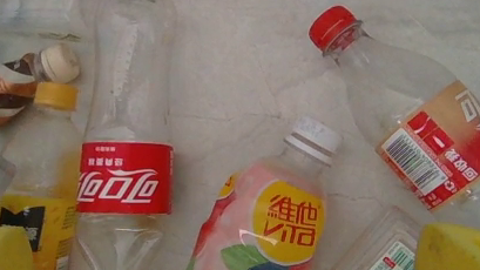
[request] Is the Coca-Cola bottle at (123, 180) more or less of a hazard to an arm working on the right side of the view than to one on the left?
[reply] less
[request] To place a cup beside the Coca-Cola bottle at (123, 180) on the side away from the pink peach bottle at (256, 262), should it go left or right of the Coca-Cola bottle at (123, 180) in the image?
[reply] left
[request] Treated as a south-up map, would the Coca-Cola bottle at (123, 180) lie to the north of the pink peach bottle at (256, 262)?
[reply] no
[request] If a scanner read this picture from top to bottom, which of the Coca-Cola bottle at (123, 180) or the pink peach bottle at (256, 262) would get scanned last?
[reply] the pink peach bottle
